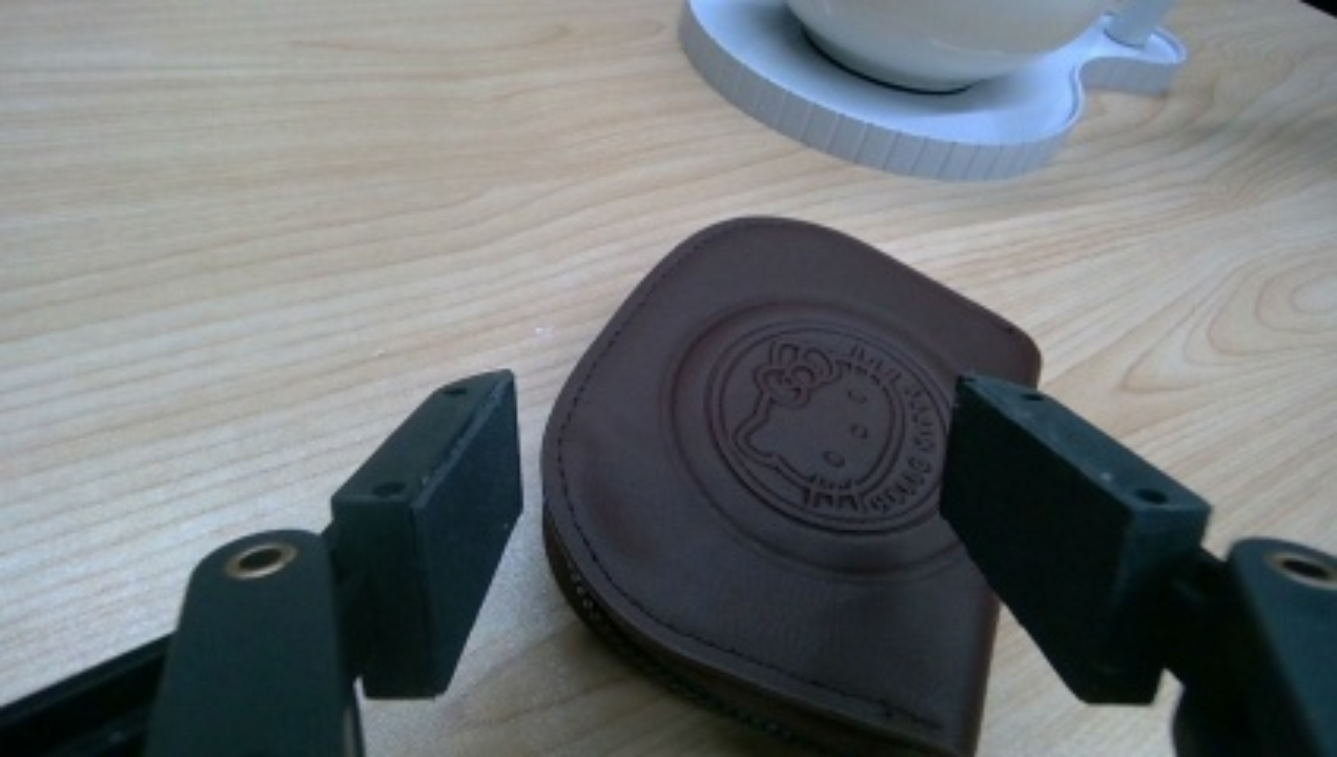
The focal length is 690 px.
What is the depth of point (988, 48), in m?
0.228
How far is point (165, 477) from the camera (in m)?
0.126
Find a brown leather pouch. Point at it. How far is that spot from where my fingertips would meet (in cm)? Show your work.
Where the fingertips would meet: pixel (730, 418), depth ≈ 11.2 cm
Brown leather pouch: pixel (764, 566), depth ≈ 10.8 cm
Ahead = object depth − fingertip depth = 10.8 − 11.2 = -0.4 cm
Right of the fingertips ≈ 0.5 cm
Down from the fingertips ≈ 2.3 cm
Distance = √(ahead² + right² + down²) = √((-0.4)² + 0.5² + 2.3²) = 2.4 cm
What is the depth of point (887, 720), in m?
0.097
